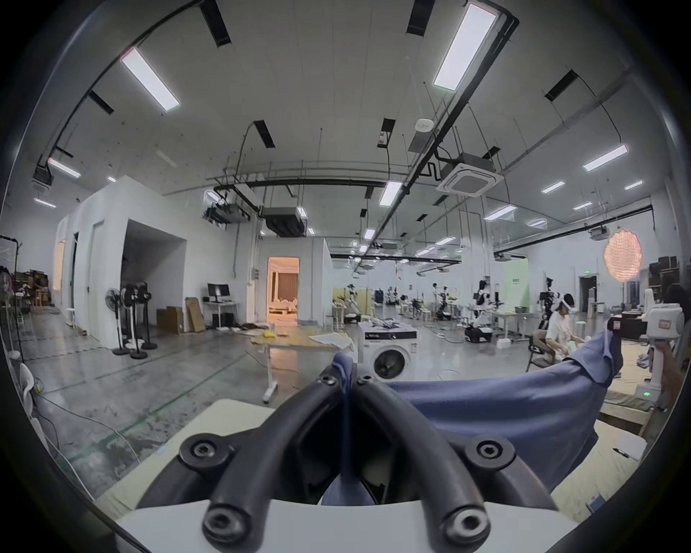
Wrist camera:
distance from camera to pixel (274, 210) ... 557.9 centimetres
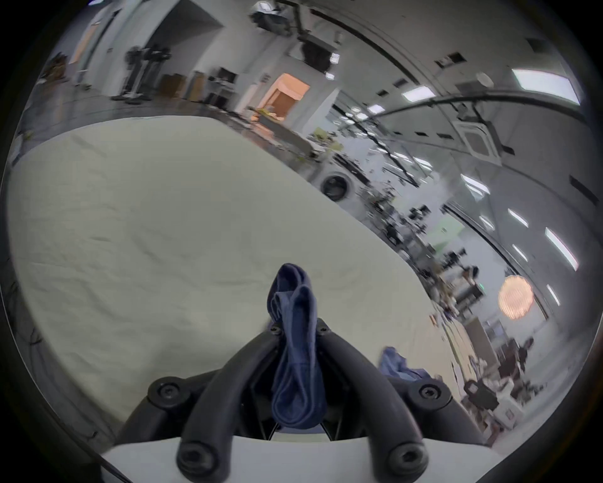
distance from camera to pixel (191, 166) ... 40.8 centimetres
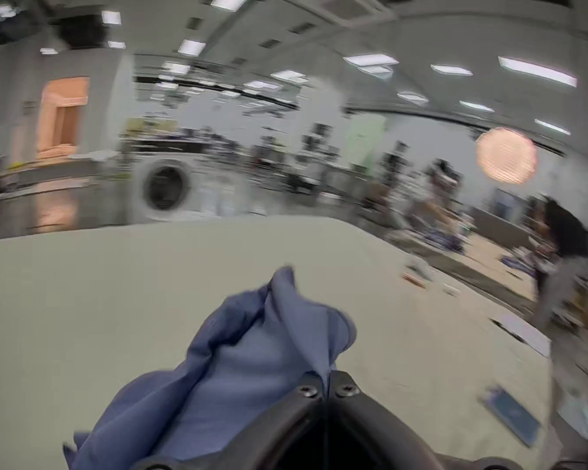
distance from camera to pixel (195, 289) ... 49.4 centimetres
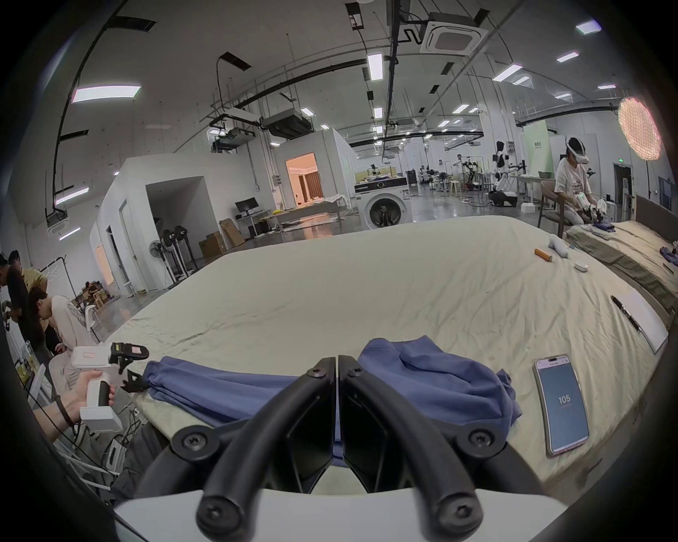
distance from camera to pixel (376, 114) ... 597.7 centimetres
